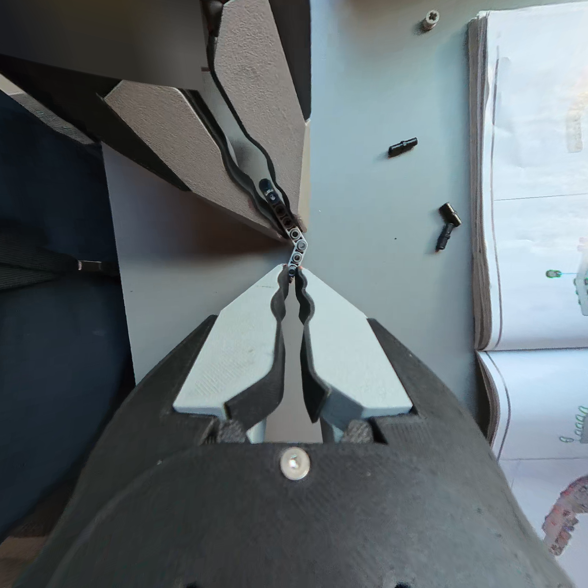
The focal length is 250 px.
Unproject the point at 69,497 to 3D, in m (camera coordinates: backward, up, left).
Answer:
(-0.289, -0.238, 0.263)

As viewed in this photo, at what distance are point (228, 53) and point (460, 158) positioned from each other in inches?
5.61

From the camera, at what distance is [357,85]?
15.3 centimetres

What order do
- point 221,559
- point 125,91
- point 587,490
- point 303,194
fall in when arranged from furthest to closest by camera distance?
point 587,490 > point 303,194 > point 125,91 > point 221,559

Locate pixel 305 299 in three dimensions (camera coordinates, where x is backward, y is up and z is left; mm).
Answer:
(-109, -2, -5)

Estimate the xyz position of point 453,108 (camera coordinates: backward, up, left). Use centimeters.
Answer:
(-15.0, 11.3, -9.7)

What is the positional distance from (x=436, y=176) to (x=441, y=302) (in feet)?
0.261

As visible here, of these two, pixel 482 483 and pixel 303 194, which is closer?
pixel 482 483

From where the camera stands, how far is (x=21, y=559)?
114.2cm

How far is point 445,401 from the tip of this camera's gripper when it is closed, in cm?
10.5

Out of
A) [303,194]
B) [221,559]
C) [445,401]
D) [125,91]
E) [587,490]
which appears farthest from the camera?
[587,490]

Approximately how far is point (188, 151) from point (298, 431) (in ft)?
0.589

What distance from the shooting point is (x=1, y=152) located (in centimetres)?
15.9

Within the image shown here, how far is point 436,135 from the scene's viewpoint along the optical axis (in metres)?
0.152

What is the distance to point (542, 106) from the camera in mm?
140

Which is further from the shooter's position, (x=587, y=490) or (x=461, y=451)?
(x=587, y=490)

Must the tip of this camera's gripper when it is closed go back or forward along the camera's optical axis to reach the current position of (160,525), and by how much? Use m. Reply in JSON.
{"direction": "back", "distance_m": 0.111}

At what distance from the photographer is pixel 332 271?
0.538 feet

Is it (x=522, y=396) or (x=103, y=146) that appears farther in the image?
(x=103, y=146)

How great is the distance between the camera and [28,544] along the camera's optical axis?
115.8cm

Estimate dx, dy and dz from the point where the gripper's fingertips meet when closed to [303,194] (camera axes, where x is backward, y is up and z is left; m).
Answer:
(0.022, 0.039, -0.005)

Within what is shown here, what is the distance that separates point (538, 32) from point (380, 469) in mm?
232

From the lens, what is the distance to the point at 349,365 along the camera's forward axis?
7.6 centimetres

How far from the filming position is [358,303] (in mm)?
165

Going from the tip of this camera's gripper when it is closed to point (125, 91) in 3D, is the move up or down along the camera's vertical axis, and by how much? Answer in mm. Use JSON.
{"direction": "up", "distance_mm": 57}

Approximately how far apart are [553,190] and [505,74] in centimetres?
7.1

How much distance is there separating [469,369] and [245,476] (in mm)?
170
